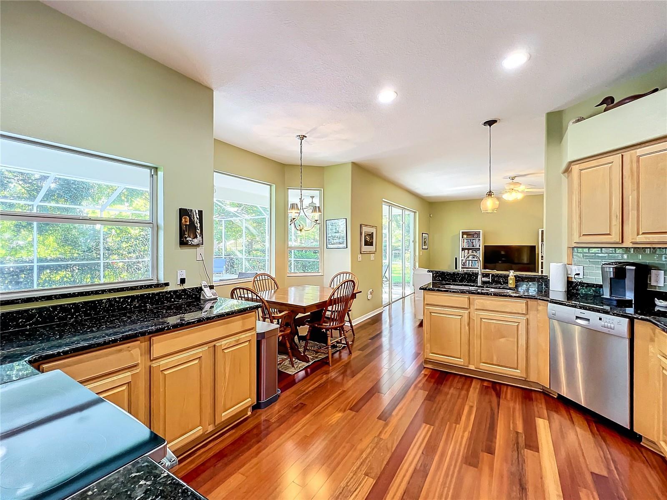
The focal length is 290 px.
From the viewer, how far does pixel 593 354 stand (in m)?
2.29

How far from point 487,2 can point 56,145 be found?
2.71 meters

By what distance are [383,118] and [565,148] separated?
1.79 meters

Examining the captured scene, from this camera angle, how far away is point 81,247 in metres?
1.96

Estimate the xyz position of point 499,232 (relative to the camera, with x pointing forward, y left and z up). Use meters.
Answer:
(8.32, -4.70, 0.49)

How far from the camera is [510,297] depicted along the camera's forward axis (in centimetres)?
281

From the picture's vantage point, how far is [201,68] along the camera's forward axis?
2.31 meters

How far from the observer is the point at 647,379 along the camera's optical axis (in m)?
1.99

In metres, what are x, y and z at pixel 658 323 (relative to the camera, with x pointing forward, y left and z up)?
(1.86, -2.06, -0.47)

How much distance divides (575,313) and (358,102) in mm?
2663

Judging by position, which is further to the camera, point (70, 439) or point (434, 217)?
point (434, 217)

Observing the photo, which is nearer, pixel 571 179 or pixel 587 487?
pixel 587 487

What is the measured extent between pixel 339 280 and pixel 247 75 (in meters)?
3.31

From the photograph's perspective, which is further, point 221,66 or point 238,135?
point 238,135

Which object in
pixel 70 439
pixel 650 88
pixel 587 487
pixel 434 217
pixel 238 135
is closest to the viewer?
pixel 70 439

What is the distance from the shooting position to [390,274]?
673 cm

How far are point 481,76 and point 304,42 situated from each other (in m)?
1.46

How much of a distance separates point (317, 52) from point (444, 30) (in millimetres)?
865

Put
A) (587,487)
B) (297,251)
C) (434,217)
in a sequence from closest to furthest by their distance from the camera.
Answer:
1. (587,487)
2. (297,251)
3. (434,217)

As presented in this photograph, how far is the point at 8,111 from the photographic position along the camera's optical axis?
5.22 ft

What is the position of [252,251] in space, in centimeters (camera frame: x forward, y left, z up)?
(452, 126, -3)

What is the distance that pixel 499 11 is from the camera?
174 centimetres

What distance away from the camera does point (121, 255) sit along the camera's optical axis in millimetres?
2146
